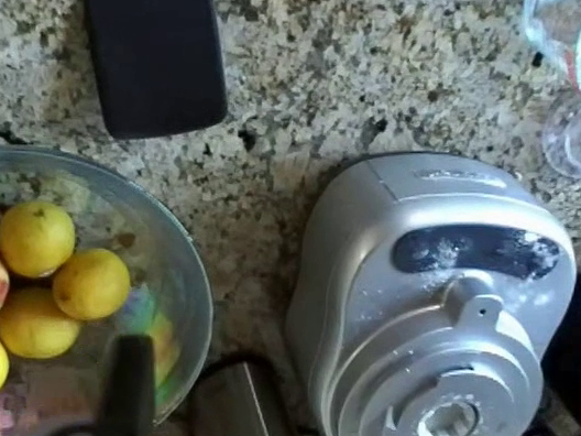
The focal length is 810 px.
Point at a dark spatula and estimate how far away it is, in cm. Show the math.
Pixel: (159, 62)
Edges: (88, 29), (213, 7)
Size in pixels = sqrt((213 - 88)^2 + (29 - 7)^2) = 127 px
Actual size ≈ 9.0 cm
Distance = focal length * actual size / size in pixels = 810 * 9.0 / 127 = 57.4 cm
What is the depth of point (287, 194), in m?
0.688
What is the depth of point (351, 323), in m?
0.611
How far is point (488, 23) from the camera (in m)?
0.635
